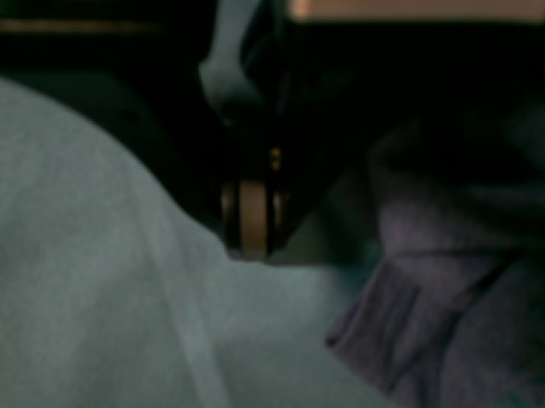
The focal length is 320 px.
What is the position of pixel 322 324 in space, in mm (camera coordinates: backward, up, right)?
(-126, -47, 19)

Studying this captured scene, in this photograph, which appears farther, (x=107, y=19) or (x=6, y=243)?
(x=6, y=243)

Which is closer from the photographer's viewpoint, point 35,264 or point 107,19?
point 107,19

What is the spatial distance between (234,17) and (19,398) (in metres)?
0.15

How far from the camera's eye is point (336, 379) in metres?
0.13

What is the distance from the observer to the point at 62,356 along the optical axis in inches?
4.11

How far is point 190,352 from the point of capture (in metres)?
0.11

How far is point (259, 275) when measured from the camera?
0.12 metres

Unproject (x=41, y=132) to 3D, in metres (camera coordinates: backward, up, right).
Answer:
(-0.100, 0.024, -0.076)

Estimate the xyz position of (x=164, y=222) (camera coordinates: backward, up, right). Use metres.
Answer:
(-0.110, -0.007, -0.038)

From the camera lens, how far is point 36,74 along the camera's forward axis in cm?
4.1

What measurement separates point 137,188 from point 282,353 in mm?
82

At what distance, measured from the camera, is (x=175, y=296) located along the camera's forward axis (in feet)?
0.37

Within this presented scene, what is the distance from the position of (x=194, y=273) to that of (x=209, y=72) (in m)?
0.07

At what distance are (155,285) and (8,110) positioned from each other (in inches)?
2.93

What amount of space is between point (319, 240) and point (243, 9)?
0.286ft

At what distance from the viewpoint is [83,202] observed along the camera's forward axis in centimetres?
10.4

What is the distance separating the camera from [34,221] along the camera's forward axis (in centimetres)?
10.1

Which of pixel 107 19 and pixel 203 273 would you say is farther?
pixel 203 273

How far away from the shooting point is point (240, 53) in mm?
112

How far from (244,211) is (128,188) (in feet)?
0.15
